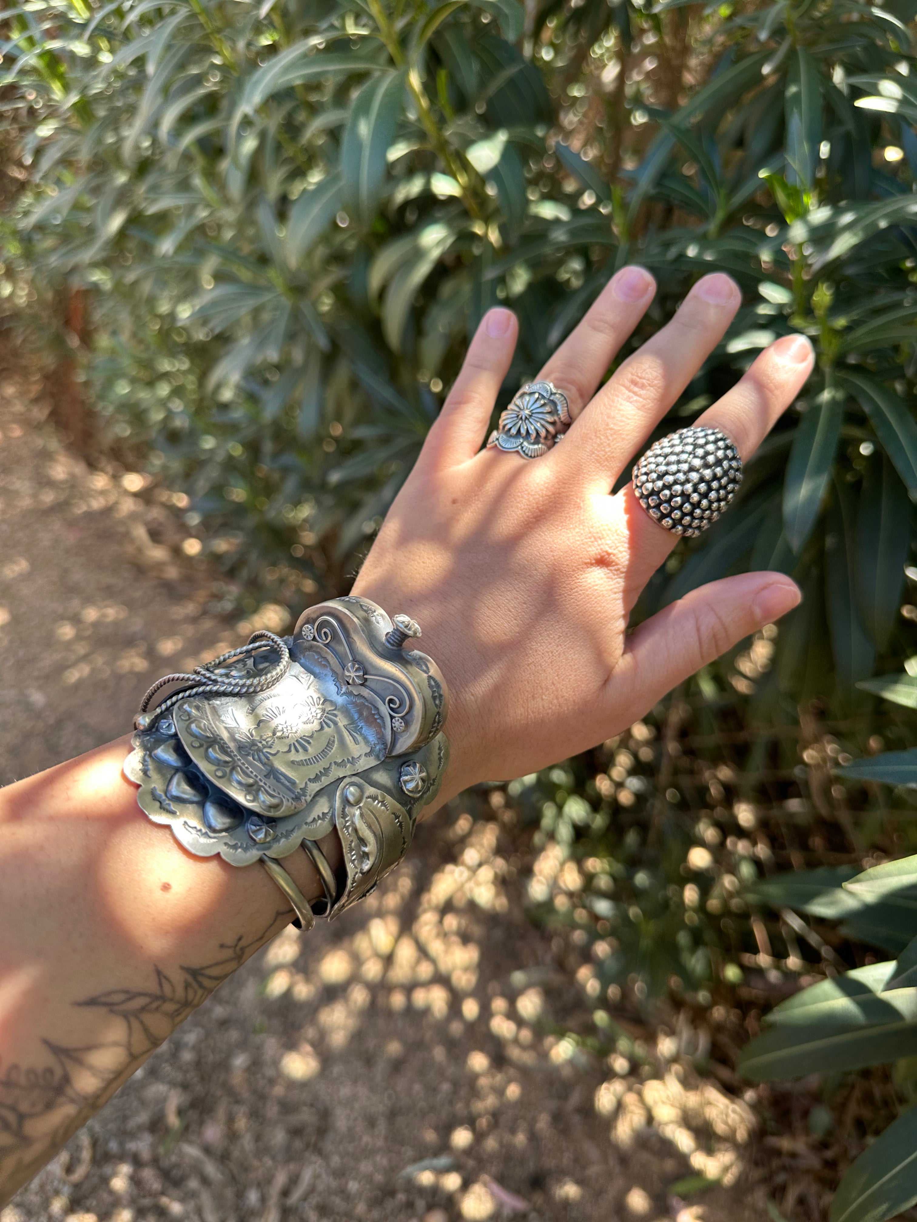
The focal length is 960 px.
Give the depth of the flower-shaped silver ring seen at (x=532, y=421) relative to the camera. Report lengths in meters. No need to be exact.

0.28 m

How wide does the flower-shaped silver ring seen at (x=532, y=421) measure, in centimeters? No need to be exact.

2 cm

